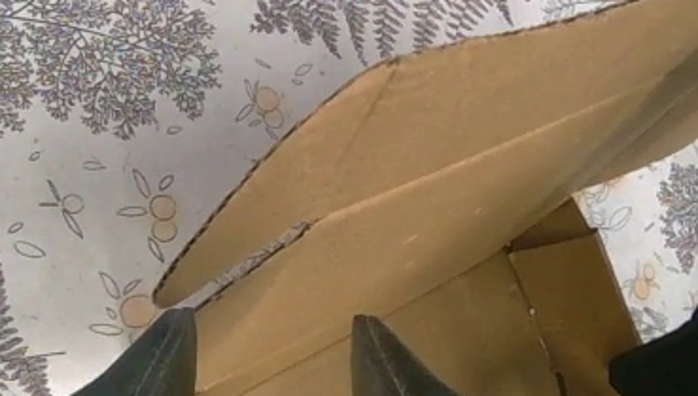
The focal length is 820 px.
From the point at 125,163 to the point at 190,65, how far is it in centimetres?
4.6

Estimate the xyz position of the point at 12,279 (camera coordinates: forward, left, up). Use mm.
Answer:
(247, 106, -26)

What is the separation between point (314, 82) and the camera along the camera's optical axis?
1.066 ft

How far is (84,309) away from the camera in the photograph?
25.8 cm

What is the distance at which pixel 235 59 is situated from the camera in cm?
30.6

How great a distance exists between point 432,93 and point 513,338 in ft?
0.796

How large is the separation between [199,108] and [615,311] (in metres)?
0.183

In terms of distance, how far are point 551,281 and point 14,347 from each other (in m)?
0.215

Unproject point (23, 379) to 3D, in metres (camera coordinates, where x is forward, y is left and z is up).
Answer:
(0.244, 0.101, -0.056)

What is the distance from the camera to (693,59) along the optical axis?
19.8cm

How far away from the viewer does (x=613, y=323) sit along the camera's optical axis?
1.100ft

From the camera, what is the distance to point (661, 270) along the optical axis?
0.427 m

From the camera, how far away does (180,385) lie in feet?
0.403

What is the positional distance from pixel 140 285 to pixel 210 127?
63 millimetres

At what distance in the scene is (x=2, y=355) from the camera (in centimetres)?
24.1

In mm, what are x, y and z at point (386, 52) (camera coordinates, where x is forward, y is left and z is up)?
(348, -15, 61)

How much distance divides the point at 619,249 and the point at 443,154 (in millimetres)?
276

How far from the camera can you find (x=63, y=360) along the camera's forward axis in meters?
0.251
